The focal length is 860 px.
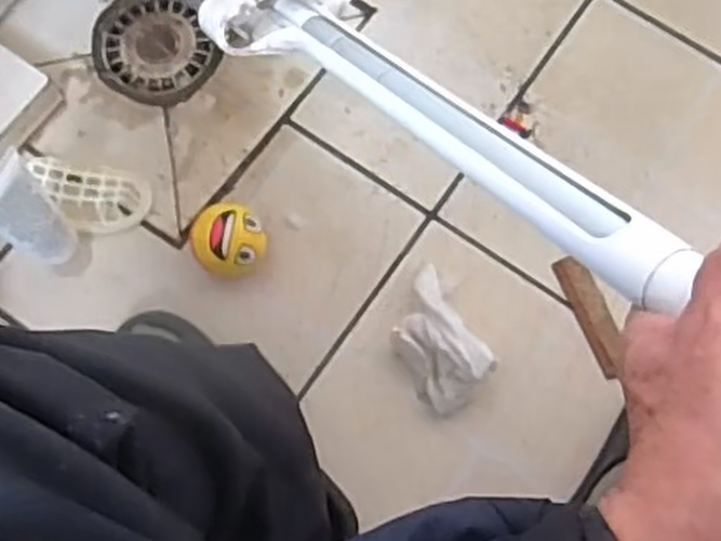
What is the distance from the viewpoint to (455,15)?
86.4cm

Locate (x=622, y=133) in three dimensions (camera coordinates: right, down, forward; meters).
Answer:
(0.254, -0.133, 0.834)

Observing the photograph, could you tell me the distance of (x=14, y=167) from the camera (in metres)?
0.652

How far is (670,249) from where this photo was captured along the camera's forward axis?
1.162 ft

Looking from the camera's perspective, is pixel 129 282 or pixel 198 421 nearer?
pixel 198 421

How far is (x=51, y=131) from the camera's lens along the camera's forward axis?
839 mm

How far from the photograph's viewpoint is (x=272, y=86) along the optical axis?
0.854 metres

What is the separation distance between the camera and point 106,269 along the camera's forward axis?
79.7 cm

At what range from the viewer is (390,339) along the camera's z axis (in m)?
0.768

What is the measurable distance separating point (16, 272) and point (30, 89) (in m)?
0.172

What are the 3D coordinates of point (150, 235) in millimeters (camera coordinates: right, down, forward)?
(-194, -33, 805)

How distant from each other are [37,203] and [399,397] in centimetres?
34.2

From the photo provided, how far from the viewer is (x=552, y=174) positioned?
41.7 cm

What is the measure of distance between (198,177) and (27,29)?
0.233 metres

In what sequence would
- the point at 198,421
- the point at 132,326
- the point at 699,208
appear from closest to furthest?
the point at 198,421
the point at 132,326
the point at 699,208

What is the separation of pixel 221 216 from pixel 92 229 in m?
0.139

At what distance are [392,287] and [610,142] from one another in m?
0.257

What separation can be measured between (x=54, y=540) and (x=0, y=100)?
1.917 feet

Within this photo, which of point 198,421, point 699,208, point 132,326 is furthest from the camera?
point 699,208

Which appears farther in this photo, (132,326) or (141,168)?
(141,168)

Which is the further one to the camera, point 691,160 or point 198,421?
point 691,160

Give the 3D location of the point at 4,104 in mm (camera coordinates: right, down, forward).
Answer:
(-331, -155, 813)

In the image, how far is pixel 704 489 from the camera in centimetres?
27.1
